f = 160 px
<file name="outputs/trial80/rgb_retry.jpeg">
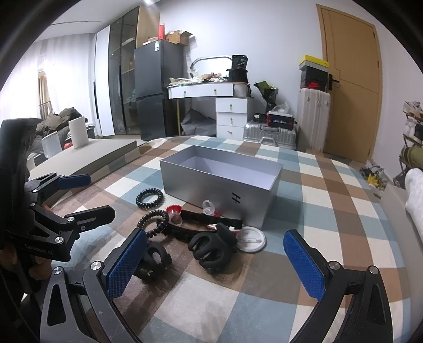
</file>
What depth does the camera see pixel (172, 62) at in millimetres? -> 1646 millimeters.
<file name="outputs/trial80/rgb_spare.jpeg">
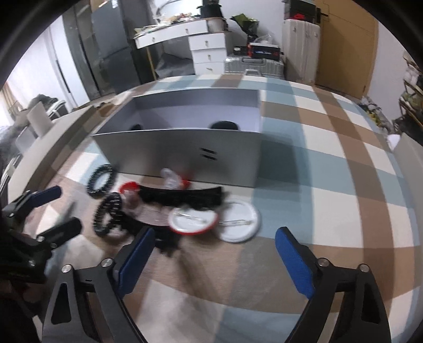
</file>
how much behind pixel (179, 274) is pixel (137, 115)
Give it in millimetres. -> 98 millimeters.
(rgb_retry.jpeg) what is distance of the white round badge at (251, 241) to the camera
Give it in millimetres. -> 193 millimeters.
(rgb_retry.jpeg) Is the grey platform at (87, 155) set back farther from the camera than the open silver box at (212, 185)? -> Yes.
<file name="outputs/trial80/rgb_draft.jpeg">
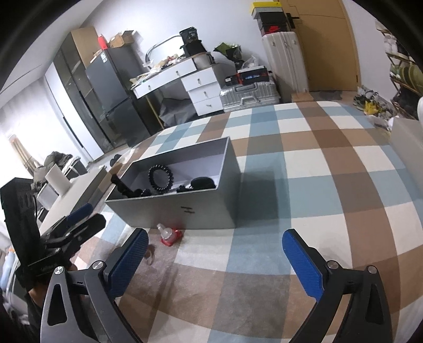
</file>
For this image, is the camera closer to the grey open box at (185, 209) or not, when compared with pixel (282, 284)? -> No.
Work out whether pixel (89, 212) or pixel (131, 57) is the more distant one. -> Pixel (131, 57).
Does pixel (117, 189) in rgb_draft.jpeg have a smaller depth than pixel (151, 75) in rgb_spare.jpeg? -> Yes.
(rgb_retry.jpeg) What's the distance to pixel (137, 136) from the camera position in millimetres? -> 2261 millimeters.
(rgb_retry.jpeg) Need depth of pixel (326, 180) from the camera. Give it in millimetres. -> 328 millimeters.
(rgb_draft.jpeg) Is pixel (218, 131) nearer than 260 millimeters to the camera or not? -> No.
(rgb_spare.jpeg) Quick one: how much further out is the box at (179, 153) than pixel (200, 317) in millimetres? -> 50 millimeters.
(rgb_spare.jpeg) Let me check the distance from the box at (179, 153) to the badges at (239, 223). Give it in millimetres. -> 82 millimeters.
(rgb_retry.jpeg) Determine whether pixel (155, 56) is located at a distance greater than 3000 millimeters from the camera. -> No.
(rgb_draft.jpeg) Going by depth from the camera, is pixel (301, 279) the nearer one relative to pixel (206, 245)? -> Yes.
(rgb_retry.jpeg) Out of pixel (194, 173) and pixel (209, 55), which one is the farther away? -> Pixel (209, 55).
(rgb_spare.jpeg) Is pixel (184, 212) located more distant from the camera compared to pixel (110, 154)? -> No.
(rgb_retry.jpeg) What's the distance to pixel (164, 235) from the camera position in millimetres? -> 202 millimeters.
